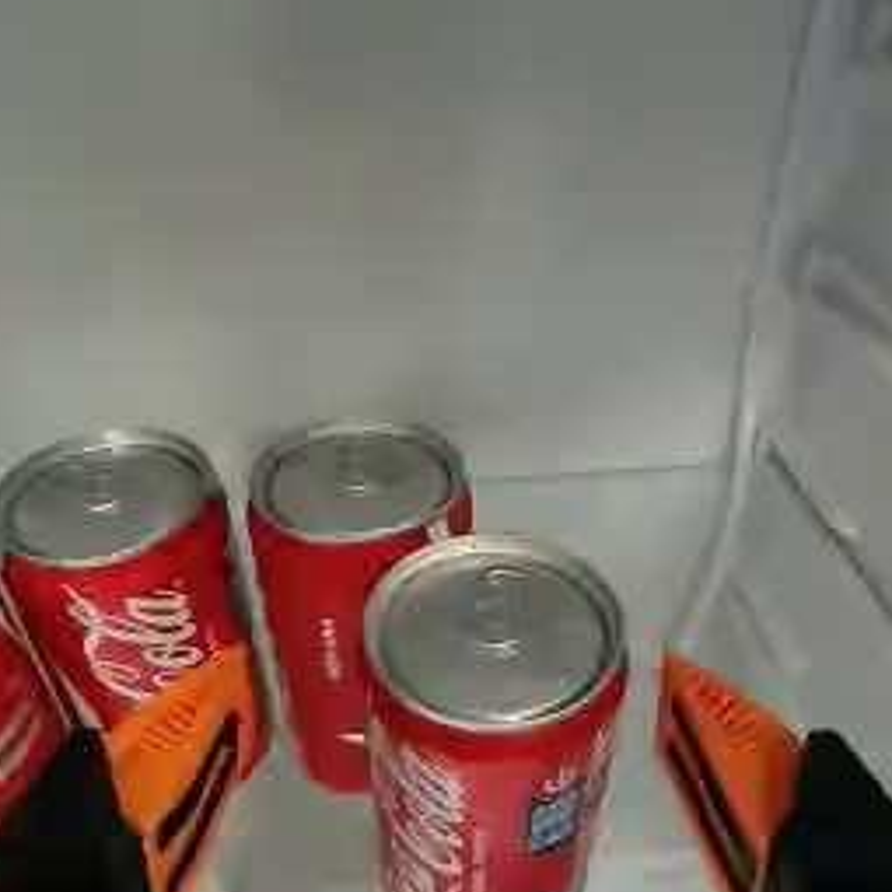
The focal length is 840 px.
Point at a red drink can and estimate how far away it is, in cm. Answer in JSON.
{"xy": [344, 498], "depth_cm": 20.5}
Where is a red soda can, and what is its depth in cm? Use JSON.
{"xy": [113, 536], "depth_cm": 19.7}
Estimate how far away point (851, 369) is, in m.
0.322
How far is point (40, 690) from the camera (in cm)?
20.4
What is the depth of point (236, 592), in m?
0.225
